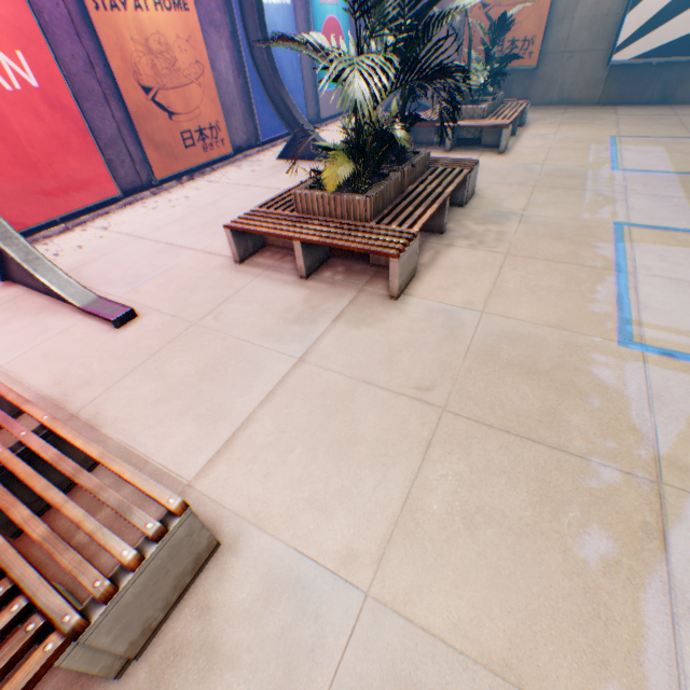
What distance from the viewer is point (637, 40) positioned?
34.5 feet

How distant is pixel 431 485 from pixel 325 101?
14449mm

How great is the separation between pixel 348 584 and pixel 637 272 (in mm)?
4845

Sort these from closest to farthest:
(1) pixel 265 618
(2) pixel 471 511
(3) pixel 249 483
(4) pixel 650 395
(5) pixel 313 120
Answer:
1. (1) pixel 265 618
2. (2) pixel 471 511
3. (3) pixel 249 483
4. (4) pixel 650 395
5. (5) pixel 313 120

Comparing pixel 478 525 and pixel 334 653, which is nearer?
pixel 334 653

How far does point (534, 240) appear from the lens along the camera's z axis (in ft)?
16.7

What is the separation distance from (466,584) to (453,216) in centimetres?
553

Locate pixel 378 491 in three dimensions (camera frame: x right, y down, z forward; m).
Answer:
(0.24, 1.04, 2.47)

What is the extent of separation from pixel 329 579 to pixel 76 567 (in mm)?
1320

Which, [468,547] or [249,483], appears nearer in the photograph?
[468,547]

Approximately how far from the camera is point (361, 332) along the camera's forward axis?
12.5ft

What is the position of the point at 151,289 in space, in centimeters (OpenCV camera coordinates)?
(-273, -78, 488)

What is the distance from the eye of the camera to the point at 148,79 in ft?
24.3

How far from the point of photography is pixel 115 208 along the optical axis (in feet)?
24.7

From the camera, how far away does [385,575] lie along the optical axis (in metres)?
2.08

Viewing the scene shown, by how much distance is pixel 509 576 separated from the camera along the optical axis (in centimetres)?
203

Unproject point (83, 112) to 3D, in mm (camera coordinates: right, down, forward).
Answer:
(-5006, -4448, 6605)

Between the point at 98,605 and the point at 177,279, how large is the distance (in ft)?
14.0

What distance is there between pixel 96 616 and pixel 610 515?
2925 millimetres

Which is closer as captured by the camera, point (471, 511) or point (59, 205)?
point (471, 511)

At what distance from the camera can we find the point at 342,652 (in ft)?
6.00

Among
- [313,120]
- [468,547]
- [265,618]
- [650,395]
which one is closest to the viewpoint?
[265,618]

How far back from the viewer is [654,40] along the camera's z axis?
10359 mm
